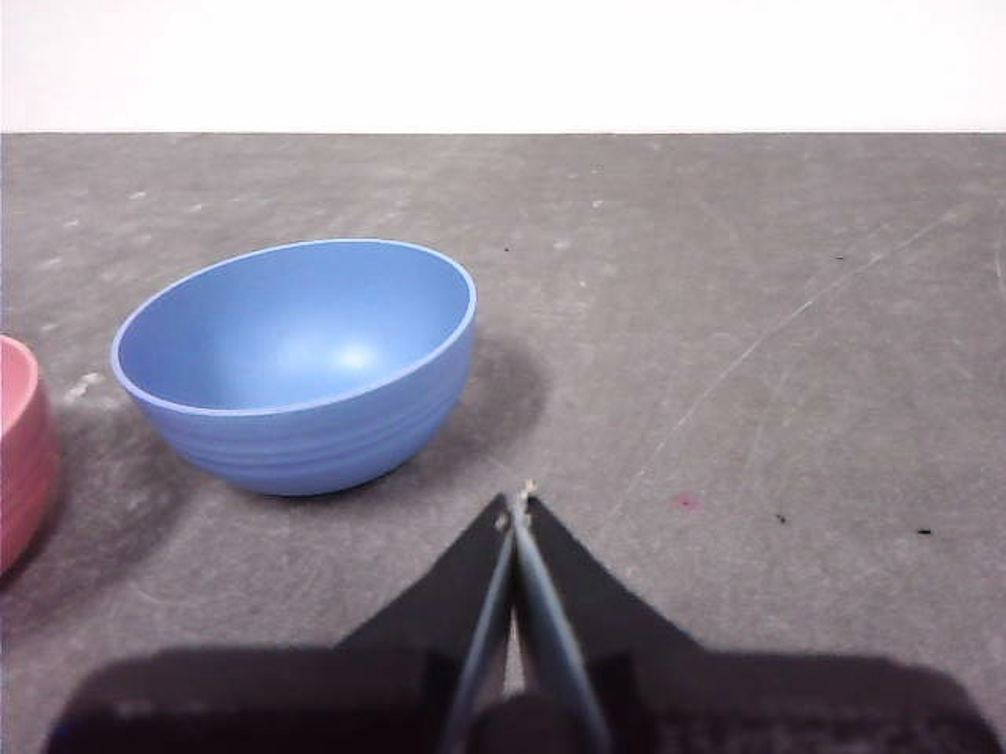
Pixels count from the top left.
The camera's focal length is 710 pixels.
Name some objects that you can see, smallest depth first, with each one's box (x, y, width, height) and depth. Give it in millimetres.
- pink bowl: [0, 336, 58, 236], 252 mm
- blue bowl: [112, 239, 364, 256], 364 mm

